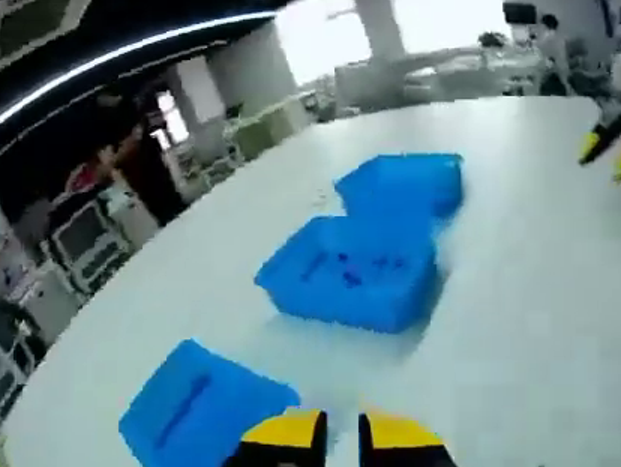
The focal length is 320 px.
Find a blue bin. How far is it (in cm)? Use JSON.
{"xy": [351, 271], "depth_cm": 37.0}
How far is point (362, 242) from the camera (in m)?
0.373
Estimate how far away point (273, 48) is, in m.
4.365
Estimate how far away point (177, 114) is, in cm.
505.4
